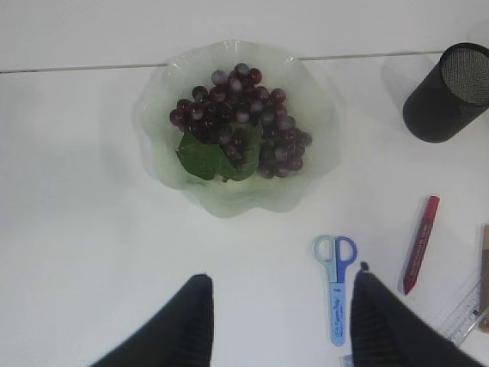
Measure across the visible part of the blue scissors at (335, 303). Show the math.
Real size ≈ 12.2 cm
Edge pixels: (335, 236), (335, 345)
Size in the image = 345 - 236 = 109 px
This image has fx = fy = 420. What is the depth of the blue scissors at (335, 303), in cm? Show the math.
Depth = focal length * real size / size in the image = 420 * 12.2 / 109 = 47.0 cm
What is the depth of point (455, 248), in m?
0.52
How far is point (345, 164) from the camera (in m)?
0.54
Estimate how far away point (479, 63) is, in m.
0.50
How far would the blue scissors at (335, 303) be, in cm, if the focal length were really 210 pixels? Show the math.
Depth = focal length * real size / size in the image = 210 * 12.2 / 109 = 23.5 cm
